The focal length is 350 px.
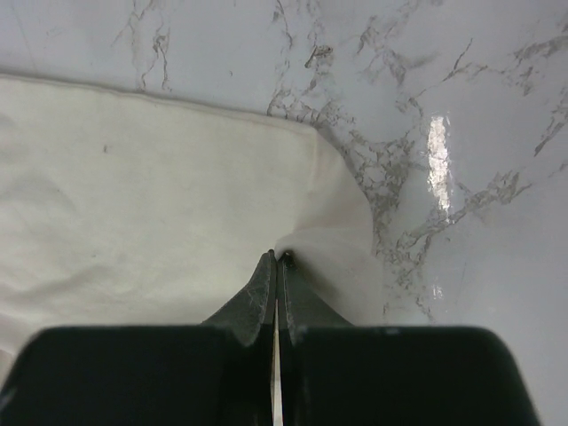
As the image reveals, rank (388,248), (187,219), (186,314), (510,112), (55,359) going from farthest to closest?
(186,314) > (187,219) > (388,248) > (510,112) > (55,359)

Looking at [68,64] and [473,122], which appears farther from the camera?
[68,64]

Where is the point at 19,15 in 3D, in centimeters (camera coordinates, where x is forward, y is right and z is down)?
(18.7, -14.3, -10.8)

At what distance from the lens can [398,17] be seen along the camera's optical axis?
0.14 meters

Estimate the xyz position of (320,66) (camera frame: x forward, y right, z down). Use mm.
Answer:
(152, 17, -65)

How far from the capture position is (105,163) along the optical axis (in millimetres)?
202

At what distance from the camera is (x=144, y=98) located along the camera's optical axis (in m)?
0.18

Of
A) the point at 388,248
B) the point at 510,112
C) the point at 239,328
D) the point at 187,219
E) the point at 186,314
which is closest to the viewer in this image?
the point at 239,328

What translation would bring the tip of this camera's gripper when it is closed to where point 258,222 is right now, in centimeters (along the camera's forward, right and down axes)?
(3.6, -1.1, -1.6)

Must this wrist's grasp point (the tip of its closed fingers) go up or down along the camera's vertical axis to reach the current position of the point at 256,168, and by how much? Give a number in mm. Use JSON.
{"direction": "up", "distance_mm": 44}

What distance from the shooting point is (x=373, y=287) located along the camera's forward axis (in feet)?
0.58

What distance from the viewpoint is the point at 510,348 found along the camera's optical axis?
16.8cm

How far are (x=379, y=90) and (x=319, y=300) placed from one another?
0.10 m

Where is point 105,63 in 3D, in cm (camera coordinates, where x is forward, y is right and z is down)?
(18.1, -9.3, -7.9)

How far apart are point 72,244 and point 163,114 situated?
0.12 meters

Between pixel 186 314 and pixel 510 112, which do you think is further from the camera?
pixel 186 314

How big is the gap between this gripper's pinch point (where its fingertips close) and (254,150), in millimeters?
59

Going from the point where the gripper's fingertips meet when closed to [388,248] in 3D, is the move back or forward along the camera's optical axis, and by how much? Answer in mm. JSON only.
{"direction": "forward", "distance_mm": 21}

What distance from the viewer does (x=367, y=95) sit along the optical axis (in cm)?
15.0

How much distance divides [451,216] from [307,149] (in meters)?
0.07

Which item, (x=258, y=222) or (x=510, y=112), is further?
(x=258, y=222)

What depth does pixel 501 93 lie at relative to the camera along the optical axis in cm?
13.6

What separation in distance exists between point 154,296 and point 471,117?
0.20 m

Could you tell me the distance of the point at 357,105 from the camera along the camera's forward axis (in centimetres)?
15.3

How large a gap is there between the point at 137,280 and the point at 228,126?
122mm

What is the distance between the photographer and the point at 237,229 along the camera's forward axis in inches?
7.50
